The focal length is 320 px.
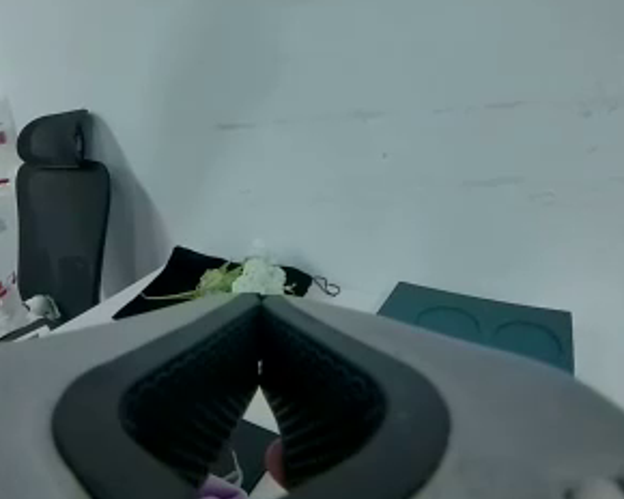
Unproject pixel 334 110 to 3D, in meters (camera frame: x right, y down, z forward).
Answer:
(0.039, -0.213, 0.477)

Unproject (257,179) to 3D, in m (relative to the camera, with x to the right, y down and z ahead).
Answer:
(-0.102, -0.128, 0.596)

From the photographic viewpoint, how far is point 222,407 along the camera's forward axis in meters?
0.100

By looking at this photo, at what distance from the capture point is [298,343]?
3.82 inches

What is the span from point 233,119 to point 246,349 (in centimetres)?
53.9

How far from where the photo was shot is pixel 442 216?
491 millimetres

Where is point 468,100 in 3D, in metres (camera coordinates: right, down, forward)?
(0.221, -0.190, 0.397)

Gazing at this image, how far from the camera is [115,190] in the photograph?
82.0 centimetres

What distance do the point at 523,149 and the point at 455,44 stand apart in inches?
6.79

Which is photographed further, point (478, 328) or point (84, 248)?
point (84, 248)

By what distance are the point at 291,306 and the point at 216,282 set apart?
47.3 cm

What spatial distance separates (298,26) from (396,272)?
43.8 cm

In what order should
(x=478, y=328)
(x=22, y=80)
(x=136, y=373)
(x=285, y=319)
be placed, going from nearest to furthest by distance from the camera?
(x=136, y=373), (x=285, y=319), (x=478, y=328), (x=22, y=80)

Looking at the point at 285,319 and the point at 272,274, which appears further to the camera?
the point at 272,274

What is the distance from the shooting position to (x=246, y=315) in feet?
0.342

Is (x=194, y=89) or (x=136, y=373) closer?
(x=136, y=373)

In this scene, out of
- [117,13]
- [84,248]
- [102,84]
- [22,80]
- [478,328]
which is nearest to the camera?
[478,328]

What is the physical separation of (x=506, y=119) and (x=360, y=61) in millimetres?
224

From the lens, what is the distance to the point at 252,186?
60.7 cm

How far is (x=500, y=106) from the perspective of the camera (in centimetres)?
38.5

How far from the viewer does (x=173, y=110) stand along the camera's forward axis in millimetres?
608

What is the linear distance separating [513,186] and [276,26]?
44.1cm

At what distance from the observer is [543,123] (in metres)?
0.374
